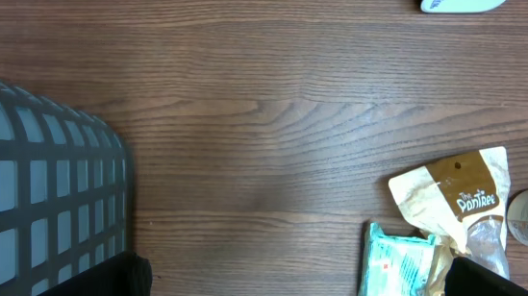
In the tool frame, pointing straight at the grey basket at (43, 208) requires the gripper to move down.
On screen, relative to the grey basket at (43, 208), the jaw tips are lower.
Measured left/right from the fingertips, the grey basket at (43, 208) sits 0.15m left.
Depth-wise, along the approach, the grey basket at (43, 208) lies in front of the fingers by 0.08m.
